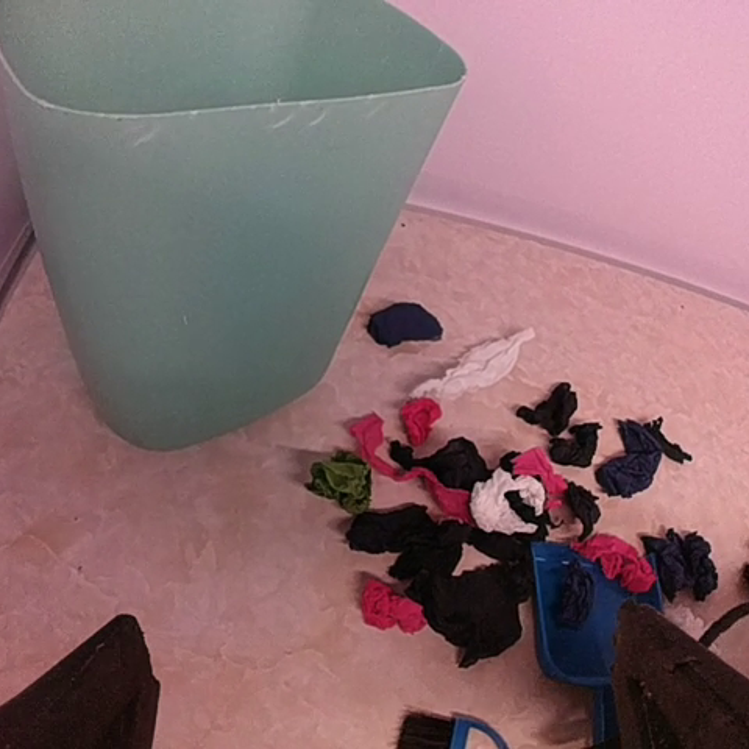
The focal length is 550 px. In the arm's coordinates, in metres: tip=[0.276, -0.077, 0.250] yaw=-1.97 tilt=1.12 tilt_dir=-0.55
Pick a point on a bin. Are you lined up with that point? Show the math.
Bin: at (220, 155)
Spot straight below the gripper: (264, 702)
Error right in the image ~ -0.053 m
Error up in the image ~ 0.146 m
Image right, in the arm's axes = (cos(yaw), sin(yaw)) = (cos(-1.97), sin(-1.97)) = (-0.389, -0.921)
Image up, in the arm's axes = (-sin(yaw), cos(yaw)) = (0.921, -0.389)
Move = error right * image right + error up * image up = -0.053 * (-0.389, -0.921) + 0.146 * (0.921, -0.389) = (0.155, -0.008) m
Target = tip + move = (0.276, -0.077) + (0.155, -0.008) = (0.431, -0.085) m
Length of the move = sqrt(0.155**2 + (-0.008)**2) = 0.155 m
Lined up (within 0.02 m)? 0.155 >= 0.02, so no
